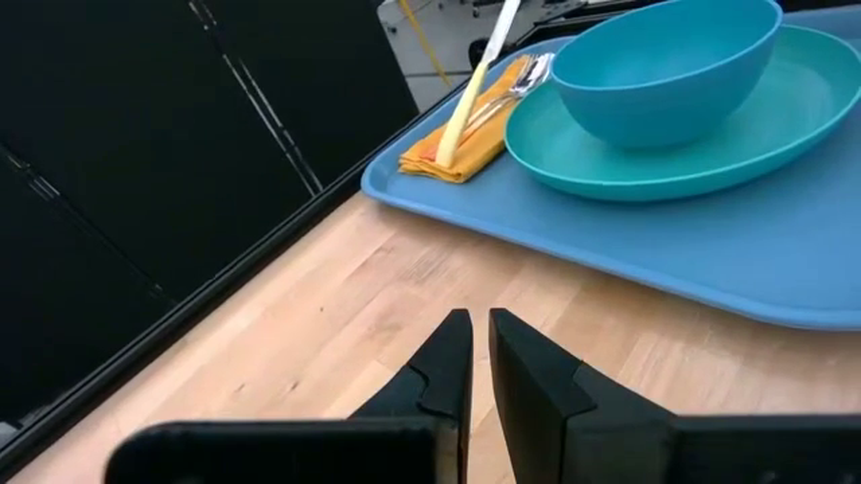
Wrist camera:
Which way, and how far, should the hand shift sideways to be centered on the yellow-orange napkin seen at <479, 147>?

The off-center distance of the yellow-orange napkin seen at <479, 147> from the gripper centerline is 3.4 centimetres right.

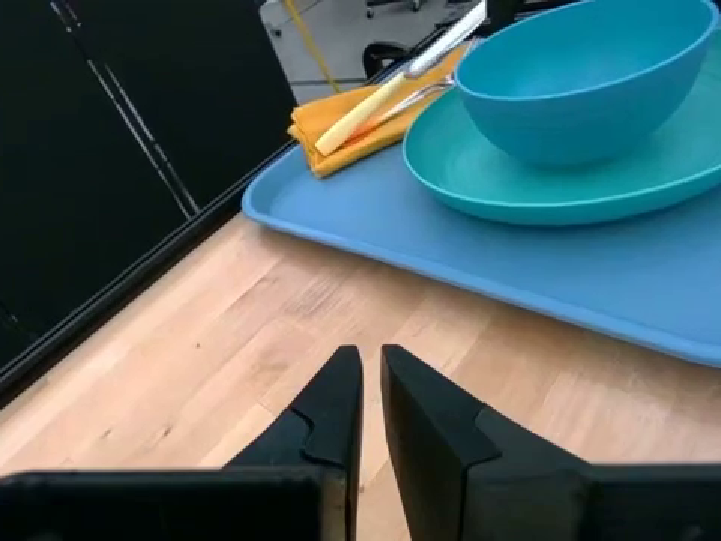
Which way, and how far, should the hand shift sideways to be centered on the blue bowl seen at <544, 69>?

The off-center distance of the blue bowl seen at <544, 69> from the gripper centerline is 16.0 centimetres right.

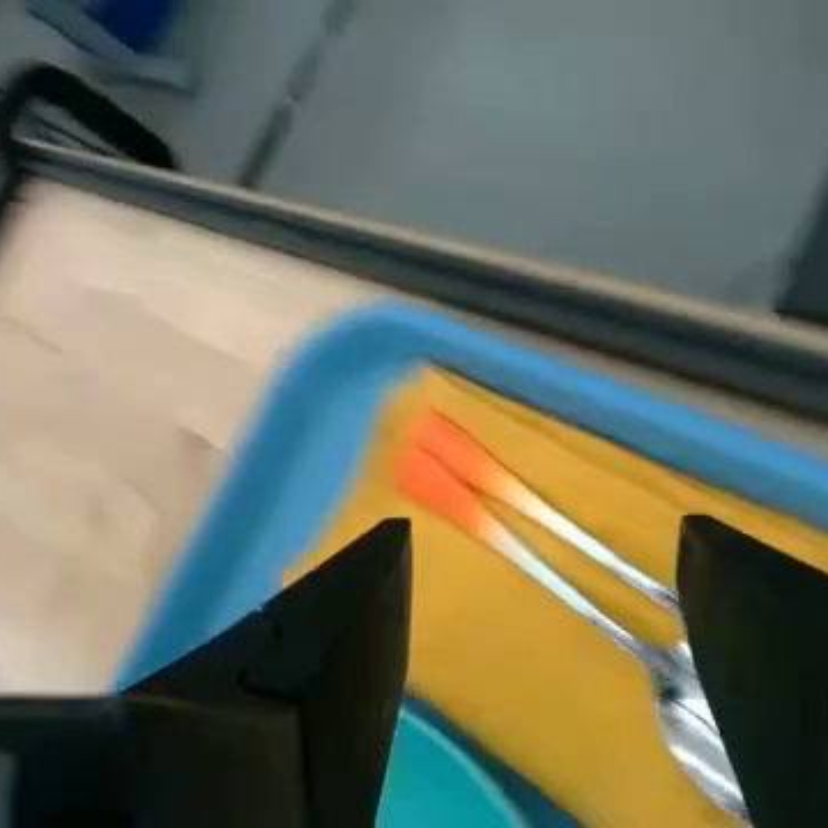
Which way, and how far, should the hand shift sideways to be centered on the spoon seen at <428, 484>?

The off-center distance of the spoon seen at <428, 484> from the gripper centerline is 2.8 centimetres left.

